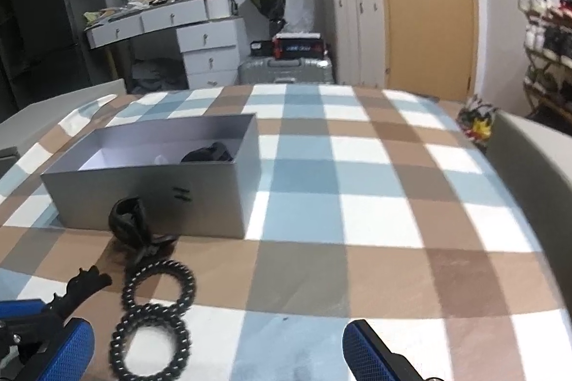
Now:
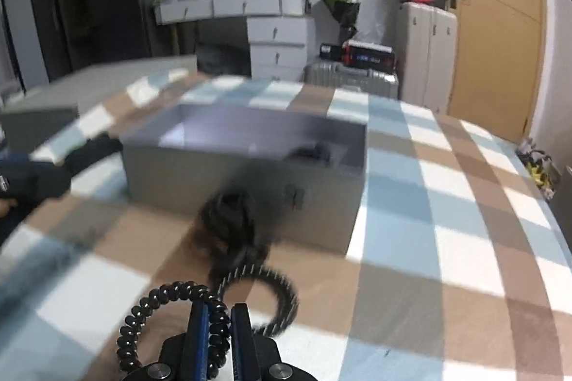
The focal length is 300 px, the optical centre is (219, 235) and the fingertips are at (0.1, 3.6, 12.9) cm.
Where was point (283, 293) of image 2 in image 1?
[184, 280]
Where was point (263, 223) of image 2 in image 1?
[160, 223]
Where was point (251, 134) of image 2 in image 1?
[159, 145]
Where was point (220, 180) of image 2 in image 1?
[123, 193]
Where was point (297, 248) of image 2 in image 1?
[199, 239]
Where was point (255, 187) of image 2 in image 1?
[150, 194]
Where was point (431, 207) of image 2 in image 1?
[339, 177]
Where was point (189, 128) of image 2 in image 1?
[107, 150]
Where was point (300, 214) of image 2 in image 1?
[193, 209]
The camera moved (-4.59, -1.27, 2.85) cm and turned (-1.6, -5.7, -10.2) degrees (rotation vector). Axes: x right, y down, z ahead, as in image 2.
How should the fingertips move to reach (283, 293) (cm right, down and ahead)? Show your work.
Same point in image 1: (184, 280)
Lens distortion: small
With the camera's turn undone = (184, 280) rotated by (1.6, 5.7, 10.2) degrees = (207, 267)
Shift in x = 207 - 283 = -76 px
Pixels from centre = 207 - 219 = -12 px
Depth = (focal length * move right - pixels from centre * move ahead) / shift = (300 * (-4.59) - (-12) * 2.85) / (-76) = (-1377 - (-34.2)) / (-76) = -1342.8 / (-76) = 17.7 cm
Right of the camera: about 3.9 cm
Down from the camera: about 3.6 cm
Offset = (right, down, depth) - fingertips = (3.9, 3.6, 17.7) - (0.1, 3.6, 12.9) = (3.8, 0.0, 4.8) cm
Between the fingers? no
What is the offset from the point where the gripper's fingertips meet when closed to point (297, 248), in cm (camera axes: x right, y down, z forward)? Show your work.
Same point in image 1: (199, 239)
Lens distortion: small
With the camera's turn undone = (199, 239) rotated by (1.6, 5.7, 10.2) degrees = (229, 230)
Shift in x = 229 - 297 = -68 px
Pixels from centre = 229 - 219 = 10 px
Depth = (focal length * move right - pixels from centre * move ahead) / shift = (300 * (-4.59) - 10 * 2.85) / (-68) = (-1377 - 28.5) / (-68) = -1405.5 / (-68) = 20.7 cm
Right of the camera = (x - centre x) * depth / focal length = (297 - 219) * 20.7 / 300 = 5.4 cm
Down from the camera = (y - centre y) * depth / focal length = (248 - 235) * 20.7 / 300 = 0.9 cm
Offset = (right, down, depth) - fingertips = (5.4, 0.9, 20.7) - (0.1, 3.6, 12.9) = (5.3, -2.7, 7.8) cm
Between the fingers? no
